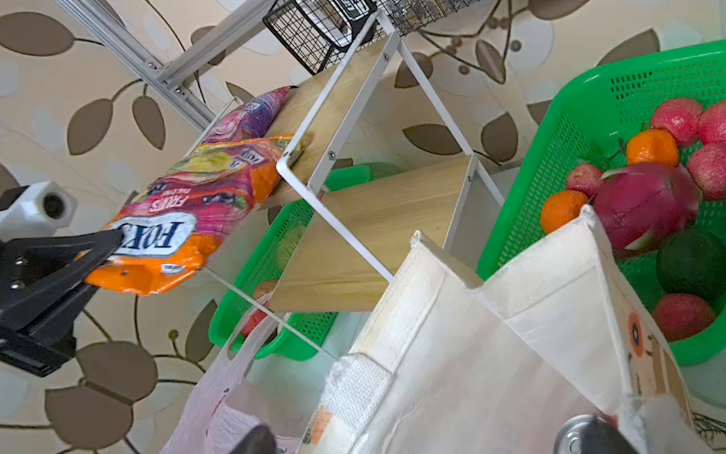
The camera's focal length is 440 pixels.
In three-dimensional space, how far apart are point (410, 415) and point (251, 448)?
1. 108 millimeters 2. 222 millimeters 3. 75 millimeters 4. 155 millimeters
2.
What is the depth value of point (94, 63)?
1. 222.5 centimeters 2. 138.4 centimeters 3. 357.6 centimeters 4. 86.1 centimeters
4.
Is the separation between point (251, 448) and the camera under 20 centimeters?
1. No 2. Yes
2.
